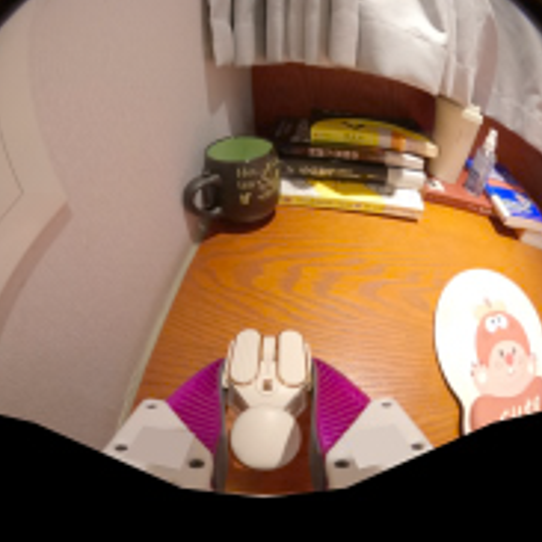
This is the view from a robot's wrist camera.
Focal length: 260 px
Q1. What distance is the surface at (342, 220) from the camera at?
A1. 13.2in.

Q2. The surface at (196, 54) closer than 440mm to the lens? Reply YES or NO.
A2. YES

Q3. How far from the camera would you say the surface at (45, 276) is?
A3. Roughly 4.1in.

